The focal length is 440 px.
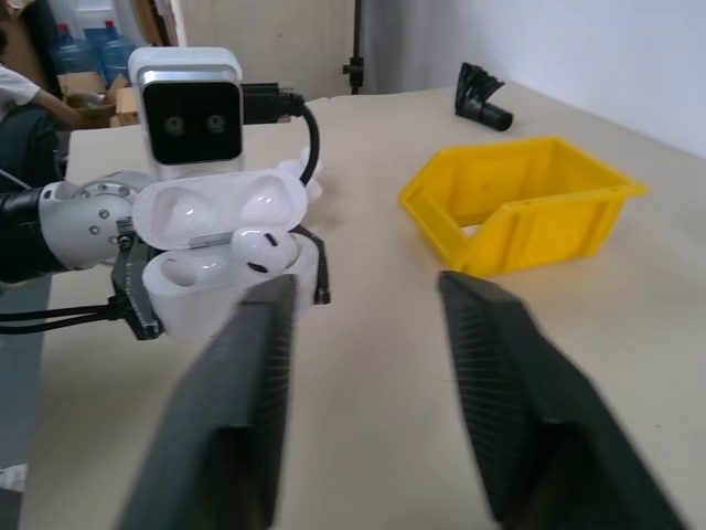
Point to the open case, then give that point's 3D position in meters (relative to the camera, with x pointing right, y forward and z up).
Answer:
[221,255], at (-0.044, 0.153, 0.003)

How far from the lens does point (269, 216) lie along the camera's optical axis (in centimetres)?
15.9

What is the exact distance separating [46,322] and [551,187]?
480mm

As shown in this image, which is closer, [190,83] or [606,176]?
[190,83]

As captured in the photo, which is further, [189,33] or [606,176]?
[189,33]

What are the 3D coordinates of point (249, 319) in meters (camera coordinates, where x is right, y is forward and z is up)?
(-0.017, 0.075, -0.009)

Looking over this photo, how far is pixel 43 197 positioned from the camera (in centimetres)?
26.6

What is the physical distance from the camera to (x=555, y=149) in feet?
1.49

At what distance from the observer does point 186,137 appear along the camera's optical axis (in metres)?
0.20

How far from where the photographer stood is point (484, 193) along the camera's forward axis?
457 mm

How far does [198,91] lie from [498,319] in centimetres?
16.7

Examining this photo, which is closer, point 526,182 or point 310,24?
point 526,182

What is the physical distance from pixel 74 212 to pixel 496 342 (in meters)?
0.27

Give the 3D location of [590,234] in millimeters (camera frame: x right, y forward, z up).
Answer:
(218, 383, 26)

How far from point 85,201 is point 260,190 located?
6.32 inches

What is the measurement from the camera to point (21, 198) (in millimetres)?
267

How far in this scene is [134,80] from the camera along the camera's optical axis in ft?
0.61

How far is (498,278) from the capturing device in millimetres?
376
